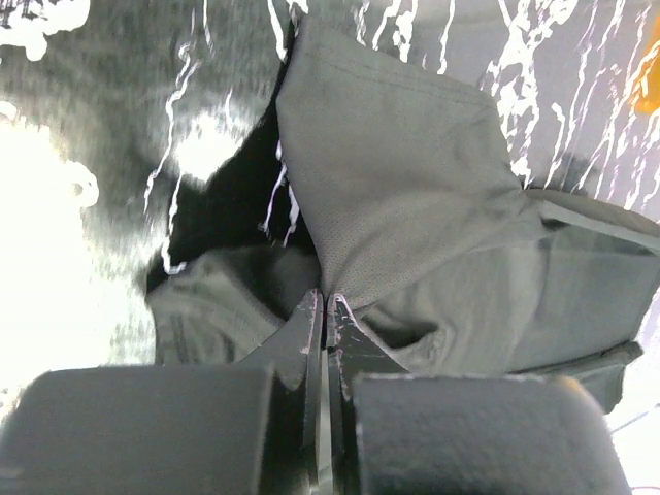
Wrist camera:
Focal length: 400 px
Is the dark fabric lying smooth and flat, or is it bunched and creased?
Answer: It is bunched and creased, with parts of it folded over.
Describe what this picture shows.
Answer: A gripper with two dark jaws is positioned at a piece of dark cloth lying on a shiny black-and-white marble-patterned surface, with an orange patch at the upper right edge.
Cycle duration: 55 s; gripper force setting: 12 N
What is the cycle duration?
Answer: The cycle duration is 55 seconds.
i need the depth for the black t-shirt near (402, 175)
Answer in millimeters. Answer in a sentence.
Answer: The distance from the camera to the black t-shirt near (402, 175) is 238 millimetres.
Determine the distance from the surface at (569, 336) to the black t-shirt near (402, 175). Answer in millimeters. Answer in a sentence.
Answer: The distance from the surface at (569, 336) to the black t-shirt near (402, 175) is 323 millimetres.
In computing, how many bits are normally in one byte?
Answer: One byte normally has eight bits.
